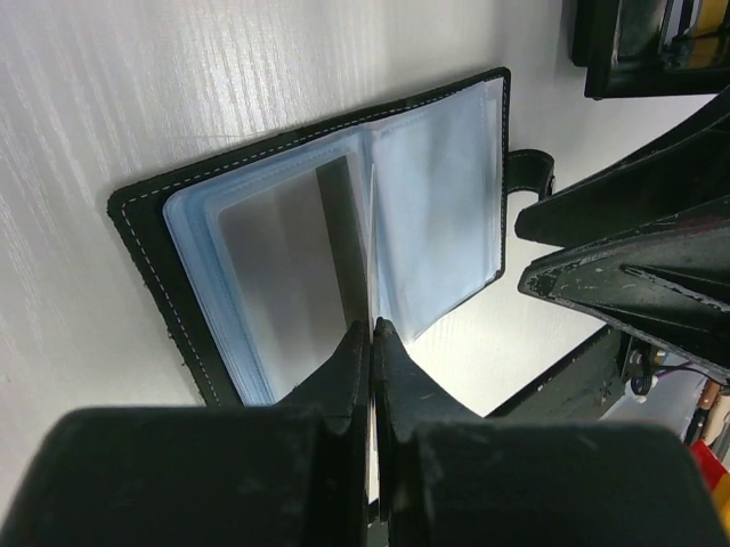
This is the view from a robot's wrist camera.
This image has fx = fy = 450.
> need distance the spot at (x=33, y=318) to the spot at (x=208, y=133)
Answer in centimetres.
6.7 cm.
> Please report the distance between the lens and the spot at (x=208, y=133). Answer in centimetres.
12.6 cm.
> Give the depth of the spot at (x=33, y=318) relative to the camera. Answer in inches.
4.5 in.
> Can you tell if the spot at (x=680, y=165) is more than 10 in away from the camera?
No.
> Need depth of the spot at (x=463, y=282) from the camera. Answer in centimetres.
21.4 cm.
